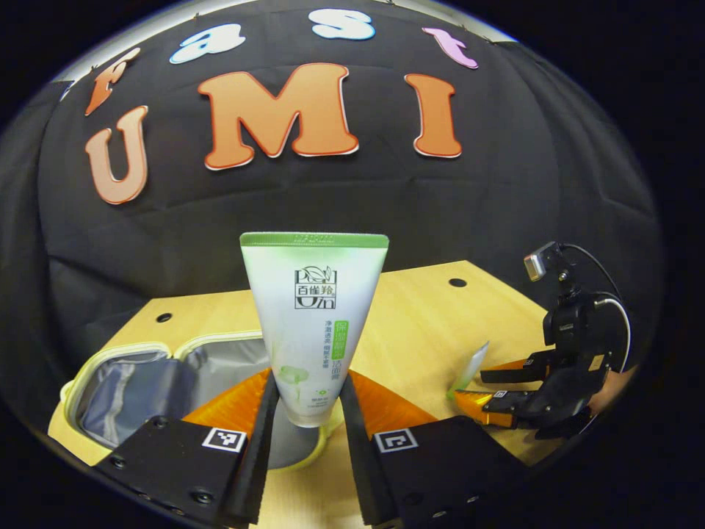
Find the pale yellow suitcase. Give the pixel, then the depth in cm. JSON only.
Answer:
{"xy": [149, 375], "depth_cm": 24.8}

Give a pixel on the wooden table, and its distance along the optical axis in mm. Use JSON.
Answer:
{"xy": [421, 317], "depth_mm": 490}

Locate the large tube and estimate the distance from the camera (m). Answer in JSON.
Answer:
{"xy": [313, 309], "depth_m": 0.079}

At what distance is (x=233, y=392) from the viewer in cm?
9.4

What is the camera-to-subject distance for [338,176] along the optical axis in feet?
1.808

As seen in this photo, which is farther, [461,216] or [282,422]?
[461,216]

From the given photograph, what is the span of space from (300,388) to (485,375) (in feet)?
1.109

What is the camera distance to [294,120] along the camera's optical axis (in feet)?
1.482

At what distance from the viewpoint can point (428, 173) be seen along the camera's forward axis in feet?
1.947

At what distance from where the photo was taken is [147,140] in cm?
35.4

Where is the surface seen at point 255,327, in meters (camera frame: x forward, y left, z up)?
(0.491, 0.221, -0.168)

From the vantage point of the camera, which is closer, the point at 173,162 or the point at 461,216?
the point at 173,162

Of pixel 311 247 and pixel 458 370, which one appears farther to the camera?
pixel 458 370

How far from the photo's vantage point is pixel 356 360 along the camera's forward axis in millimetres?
383

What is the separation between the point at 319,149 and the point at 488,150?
55.9cm

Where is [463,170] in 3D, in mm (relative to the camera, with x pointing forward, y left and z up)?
(608, -357, 323)

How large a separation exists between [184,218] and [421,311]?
661 millimetres

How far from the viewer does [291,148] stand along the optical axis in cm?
48.7

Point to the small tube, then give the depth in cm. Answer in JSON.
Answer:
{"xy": [469, 365], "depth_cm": 26.5}

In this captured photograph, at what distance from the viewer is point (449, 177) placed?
61.2cm
